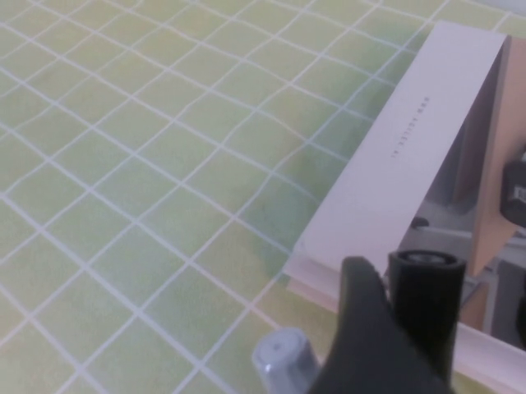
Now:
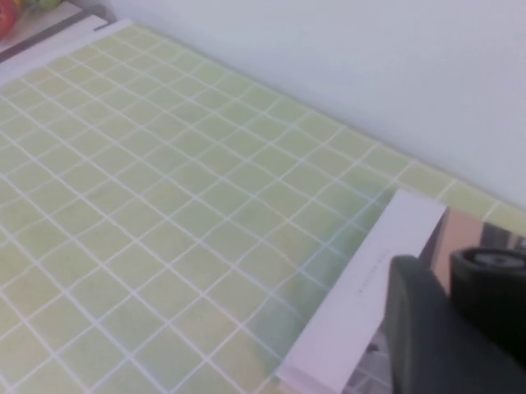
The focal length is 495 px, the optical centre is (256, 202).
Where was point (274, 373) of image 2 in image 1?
[281, 271]
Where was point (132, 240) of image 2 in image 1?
[87, 128]
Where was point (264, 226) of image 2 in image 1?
[258, 94]
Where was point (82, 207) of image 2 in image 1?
[24, 94]
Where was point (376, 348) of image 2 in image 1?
[424, 222]
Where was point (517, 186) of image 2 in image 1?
out of view
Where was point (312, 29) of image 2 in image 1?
out of view
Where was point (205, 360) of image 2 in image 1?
[187, 263]
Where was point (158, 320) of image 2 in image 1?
[123, 219]
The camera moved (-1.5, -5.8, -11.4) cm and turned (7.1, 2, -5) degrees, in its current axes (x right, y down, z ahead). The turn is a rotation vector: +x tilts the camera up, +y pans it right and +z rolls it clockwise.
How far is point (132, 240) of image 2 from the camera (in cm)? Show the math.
Same point in image 1: (87, 128)
Lens distortion: small
Corrected for the turn = (87, 128) rotated by (-7.1, -2, 5) degrees = (74, 174)
Parallax in y = 174 - 240 = -66 px
Pixels from centre = 174 - 202 = -28 px
Depth = (focal length × move down - pixels from centre × move ahead) / parallax = (495 × (-5.8) - (-28) × (-11.4)) / (-66) = (-2871 - 319.2) / (-66) = -3190.2 / (-66) = 48.3 cm
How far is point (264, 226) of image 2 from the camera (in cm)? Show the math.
Same point in image 1: (258, 94)
Lens distortion: small
Corrected for the turn = (258, 94) rotated by (-7.1, -2, 5) degrees = (247, 157)
Parallax in y = 157 - 226 = -69 px
Pixels from centre = 157 - 202 = -45 px
Depth = (focal length × move down - pixels from centre × move ahead) / parallax = (495 × (-5.8) - (-45) × (-11.4)) / (-69) = (-2871 - 513) / (-69) = -3384 / (-69) = 49.0 cm
